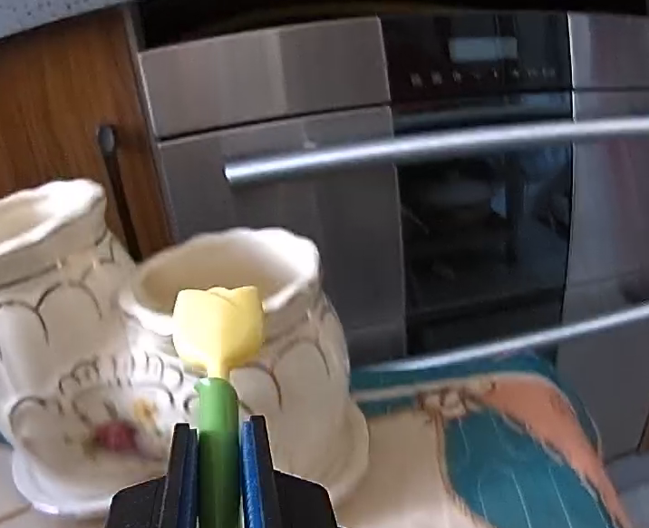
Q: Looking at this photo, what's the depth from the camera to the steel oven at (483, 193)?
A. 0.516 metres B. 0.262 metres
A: A. 0.516 metres
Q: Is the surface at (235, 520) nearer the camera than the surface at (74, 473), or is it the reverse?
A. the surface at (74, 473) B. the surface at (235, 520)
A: B. the surface at (235, 520)
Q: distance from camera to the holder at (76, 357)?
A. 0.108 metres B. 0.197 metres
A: B. 0.197 metres
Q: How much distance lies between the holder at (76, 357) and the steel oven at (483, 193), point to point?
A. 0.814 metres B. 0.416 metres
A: B. 0.416 metres
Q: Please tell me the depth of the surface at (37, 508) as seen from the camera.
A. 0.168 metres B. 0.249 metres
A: B. 0.249 metres
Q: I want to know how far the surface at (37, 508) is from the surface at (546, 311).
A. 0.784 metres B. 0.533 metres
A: B. 0.533 metres
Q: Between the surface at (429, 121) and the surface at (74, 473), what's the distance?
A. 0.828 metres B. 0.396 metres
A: B. 0.396 metres
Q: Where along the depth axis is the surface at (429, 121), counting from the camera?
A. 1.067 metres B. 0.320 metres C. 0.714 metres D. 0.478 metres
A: D. 0.478 metres
